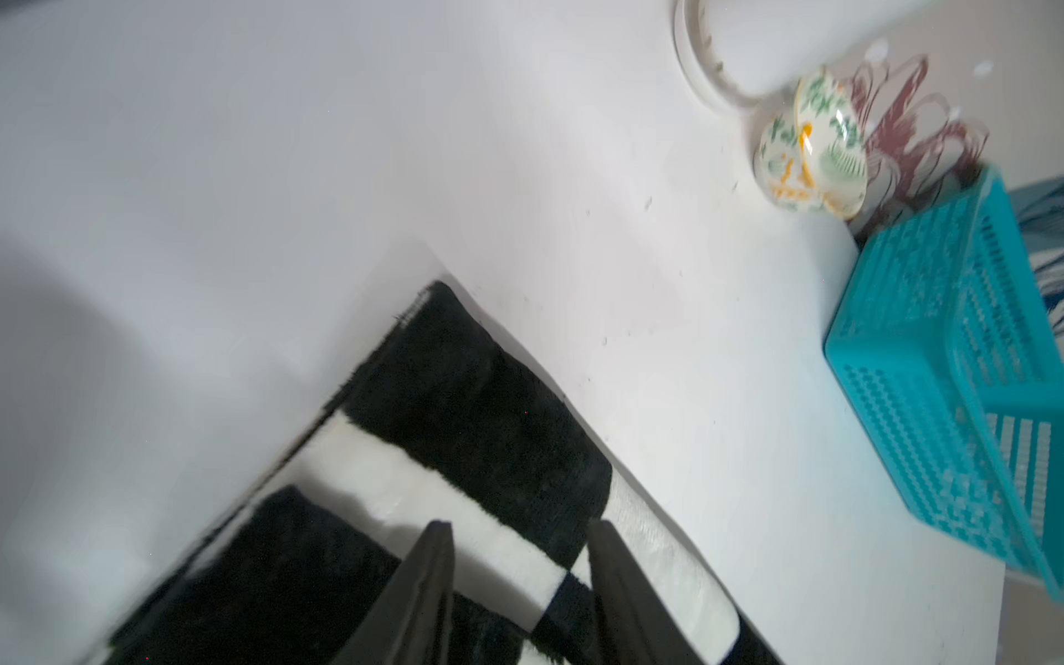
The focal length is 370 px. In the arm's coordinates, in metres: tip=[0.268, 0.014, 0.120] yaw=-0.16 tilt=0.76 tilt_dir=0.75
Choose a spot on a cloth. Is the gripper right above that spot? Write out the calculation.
Cloth: at (445, 437)
Spot straight below the gripper: (436, 466)
Error right in the image ≈ 0.003 m
Error up in the image ≈ 0.012 m
Image right, in the arm's axes = (cos(yaw), sin(yaw)) = (cos(-0.16), sin(-0.16)) = (0.987, -0.159)
Image up, in the arm's axes = (-sin(yaw), cos(yaw)) = (0.159, 0.987)
Move = error right · image right + error up · image up = 0.003 · (0.987, -0.159) + 0.012 · (0.159, 0.987) = (0.005, 0.011) m
New position = tip + move = (0.268, 0.014) + (0.005, 0.011) = (0.273, 0.025) m
Distance to move = √(0.005² + 0.011²) = 0.012 m
Lined up (within 0.02 m)? 0.012 < 0.02, so yes
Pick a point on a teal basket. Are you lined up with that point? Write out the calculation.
Teal basket: at (944, 358)
Spot straight below the gripper: (436, 466)
Error right in the image ≈ 0.376 m
Error up in the image ≈ 0.045 m
Image right, in the arm's axes = (cos(yaw), sin(yaw)) = (cos(-0.16), sin(-0.16)) = (0.987, -0.159)
Image up, in the arm's axes = (-sin(yaw), cos(yaw)) = (0.159, 0.987)
Move = error right · image right + error up · image up = 0.376 · (0.987, -0.159) + 0.045 · (0.159, 0.987) = (0.378, -0.015) m
New position = tip + move = (0.268, 0.014) + (0.378, -0.015) = (0.646, -0.001) m
Distance to move = √(0.378² + (-0.015)²) = 0.378 m
Lined up (within 0.02 m)? 0.378 ≥ 0.02, so no
